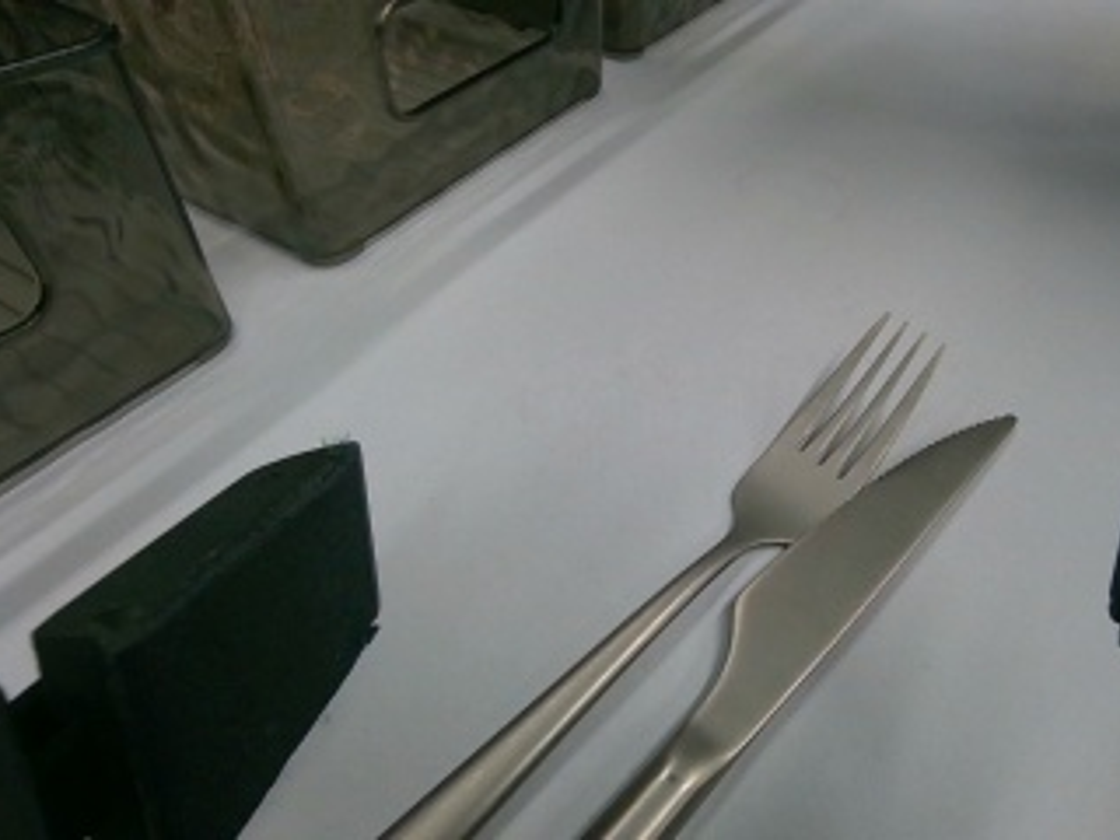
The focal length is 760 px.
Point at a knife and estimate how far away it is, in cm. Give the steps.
Position in the image: (803, 603)
Edges: (752, 586), (827, 650)
Apparent size = √((827 − 752)² + (650 − 586)²) = 99 px
Actual size ≈ 1.9 cm
Depth = focal length × actual size ÷ apparent size = 760 × 1.9 ÷ 99 = 14.6 cm
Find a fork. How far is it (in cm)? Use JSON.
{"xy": [820, 460], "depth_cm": 18.5}
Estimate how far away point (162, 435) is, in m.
0.18
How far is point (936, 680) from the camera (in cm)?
14.9
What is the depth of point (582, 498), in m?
0.17
